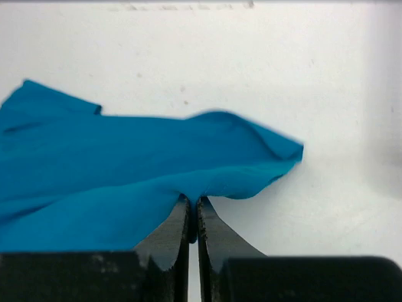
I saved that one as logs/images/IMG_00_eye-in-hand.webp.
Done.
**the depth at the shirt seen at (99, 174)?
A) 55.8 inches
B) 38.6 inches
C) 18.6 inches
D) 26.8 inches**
C)

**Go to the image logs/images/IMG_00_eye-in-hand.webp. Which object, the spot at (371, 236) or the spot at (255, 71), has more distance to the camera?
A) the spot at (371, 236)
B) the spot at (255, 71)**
B)

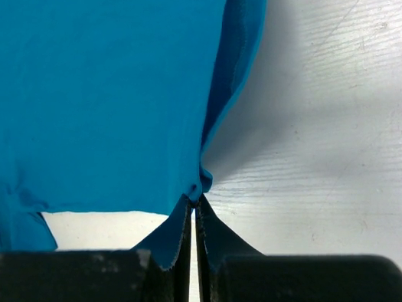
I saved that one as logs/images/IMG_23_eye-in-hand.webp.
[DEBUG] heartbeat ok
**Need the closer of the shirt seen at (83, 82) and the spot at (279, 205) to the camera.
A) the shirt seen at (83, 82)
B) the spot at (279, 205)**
B)

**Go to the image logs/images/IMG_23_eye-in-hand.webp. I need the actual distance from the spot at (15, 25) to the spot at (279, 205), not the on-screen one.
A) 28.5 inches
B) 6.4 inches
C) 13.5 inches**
C)

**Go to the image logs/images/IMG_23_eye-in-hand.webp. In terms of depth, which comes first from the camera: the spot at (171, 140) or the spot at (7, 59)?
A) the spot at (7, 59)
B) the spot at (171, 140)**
B)

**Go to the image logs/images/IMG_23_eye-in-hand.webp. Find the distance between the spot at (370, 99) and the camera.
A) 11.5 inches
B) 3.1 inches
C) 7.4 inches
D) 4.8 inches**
C)

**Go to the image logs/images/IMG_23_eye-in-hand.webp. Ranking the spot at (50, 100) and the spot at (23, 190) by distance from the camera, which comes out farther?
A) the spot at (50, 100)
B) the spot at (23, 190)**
B)

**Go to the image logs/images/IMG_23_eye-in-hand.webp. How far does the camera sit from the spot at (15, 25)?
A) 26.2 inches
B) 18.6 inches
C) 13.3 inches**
C)

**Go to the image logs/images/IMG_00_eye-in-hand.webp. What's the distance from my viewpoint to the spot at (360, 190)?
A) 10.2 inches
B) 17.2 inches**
B)

